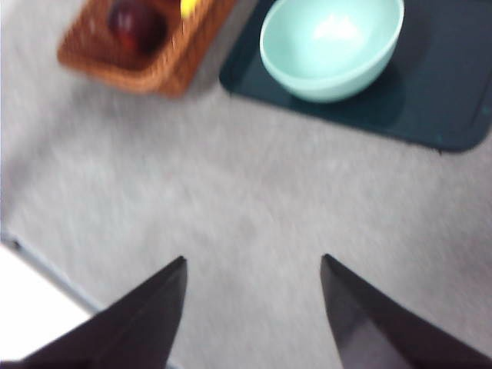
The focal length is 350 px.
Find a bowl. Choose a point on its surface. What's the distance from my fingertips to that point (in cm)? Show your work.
Where the fingertips would meet: pixel (254, 266), depth ≈ 12.3 cm
Bowl: pixel (330, 46), depth ≈ 35.3 cm
Ahead = object depth - fingertip depth = 35.3 - 12.3 = 23.0 cm
Right of the fingertips ≈ 7.9 cm
Down from the fingertips ≈ -16.9 cm
Distance = √(ahead² + right² + down²) = √(23.0² + 7.9² + (-16.9)²) = 29.6 cm
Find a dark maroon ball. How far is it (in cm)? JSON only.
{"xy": [134, 21], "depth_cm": 41.0}
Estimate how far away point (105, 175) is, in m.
0.41
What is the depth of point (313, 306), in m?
0.28
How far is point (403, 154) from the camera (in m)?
0.29
